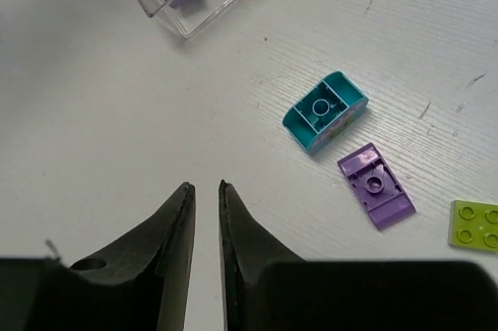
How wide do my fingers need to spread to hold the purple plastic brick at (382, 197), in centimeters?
About 3.1 centimeters, judging by the image.
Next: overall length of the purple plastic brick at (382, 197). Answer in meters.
About 0.061 meters, I think.
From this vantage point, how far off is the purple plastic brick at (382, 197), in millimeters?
Its depth is about 301 millimeters.
